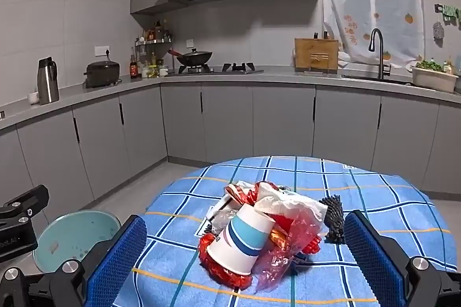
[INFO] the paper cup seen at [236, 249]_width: 0.06 metres.
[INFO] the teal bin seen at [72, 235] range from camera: 0.46 metres.
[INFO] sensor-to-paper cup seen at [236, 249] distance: 0.30 metres.
